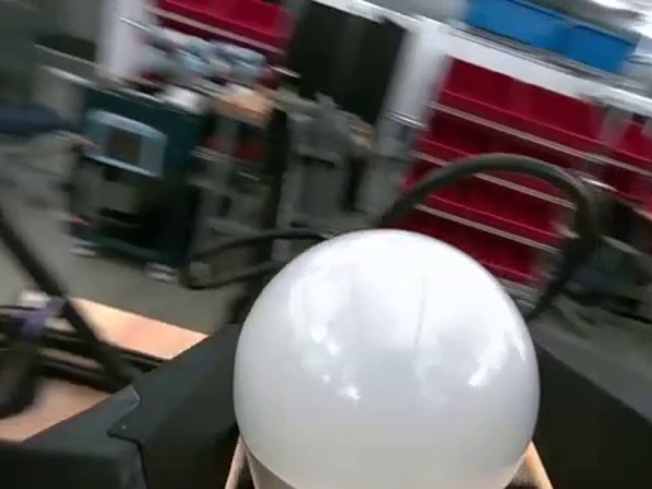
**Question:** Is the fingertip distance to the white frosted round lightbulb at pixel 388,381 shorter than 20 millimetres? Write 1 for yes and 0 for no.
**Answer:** 0

